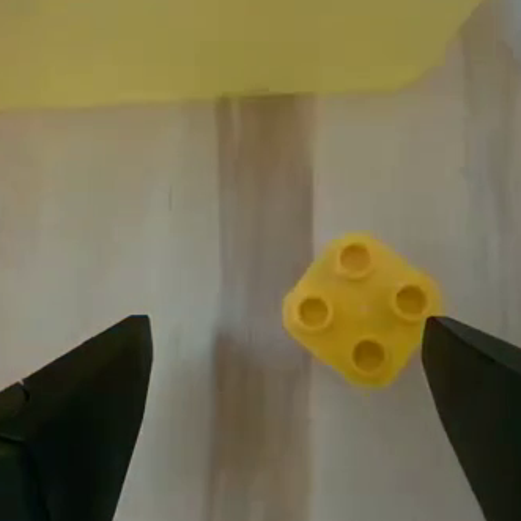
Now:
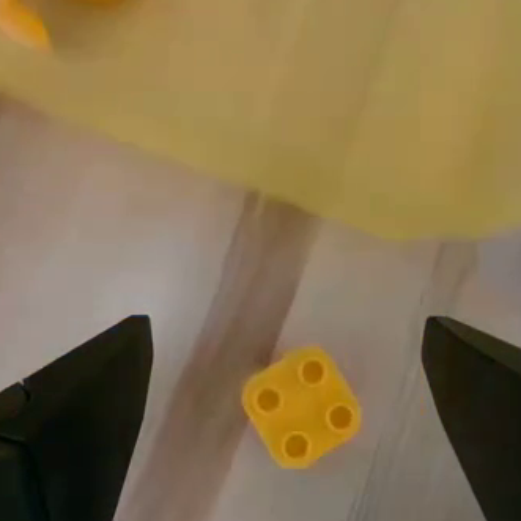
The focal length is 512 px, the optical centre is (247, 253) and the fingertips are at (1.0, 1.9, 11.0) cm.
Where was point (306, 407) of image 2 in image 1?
[363, 305]
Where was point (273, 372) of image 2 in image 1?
[307, 278]
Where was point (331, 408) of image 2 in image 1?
[394, 294]
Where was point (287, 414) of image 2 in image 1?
[342, 321]
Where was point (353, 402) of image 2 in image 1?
[419, 277]
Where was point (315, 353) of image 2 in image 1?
[352, 237]
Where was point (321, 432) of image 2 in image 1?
[393, 326]
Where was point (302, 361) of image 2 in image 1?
[339, 250]
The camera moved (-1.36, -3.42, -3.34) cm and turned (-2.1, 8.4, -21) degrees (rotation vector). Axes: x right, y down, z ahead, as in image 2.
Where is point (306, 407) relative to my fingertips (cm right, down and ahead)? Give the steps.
Match in image 1: (363, 305)
Lens distortion: small
With the camera's turn undone = (363, 305) rotated by (2.1, -8.4, 21) degrees = (265, 309)
Parallax in y = 309 - 407 = -98 px
Pixels from centre = 309 - 253 = 56 px
Depth = (focal length · move down - pixels from centre · move ahead) / parallax = (512 · (-3.42) - 56 · (-3.34)) / (-98) = (-1751.04 - (-187.04)) / (-98) = -1564 / (-98) = 16.0 cm
Right of the camera = (x - centre x) · depth / focal length = (306 - 247) · 16.0 / 512 = 1.8 cm
Down from the camera = (y - centre y) · depth / focal length = (407 - 253) · 16.0 / 512 = 4.8 cm
From the fingertips = (right, down, depth) - fingertips = (1.8, 4.8, 16.0) - (1.0, 1.9, 11.0) = (0.8, 2.9, 5.0) cm
Between the fingers? no
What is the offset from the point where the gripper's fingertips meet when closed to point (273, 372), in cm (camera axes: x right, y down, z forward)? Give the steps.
Match in image 1: (307, 278)
Lens distortion: small
With the camera's turn undone = (307, 278) rotated by (2.1, -8.4, 21) degrees = (224, 266)
Parallax in y = 266 - 372 = -106 px
Pixels from centre = 266 - 253 = 13 px
Depth = (focal length · move down - pixels from centre · move ahead) / parallax = (512 · (-3.42) - 13 · (-3.34)) / (-106) = (-1751.04 - (-43.42)) / (-106) = -1707.62 / (-106) = 16.1 cm
Right of the camera = (x - centre x) · depth / focal length = (273 - 247) · 16.1 / 512 = 0.8 cm
Down from the camera = (y - centre y) · depth / focal length = (372 - 253) · 16.1 / 512 = 3.7 cm
From the fingertips = (right, down, depth) - fingertips = (0.8, 3.7, 16.1) - (1.0, 1.9, 11.0) = (-0.2, 1.8, 5.1) cm
Between the fingers? no
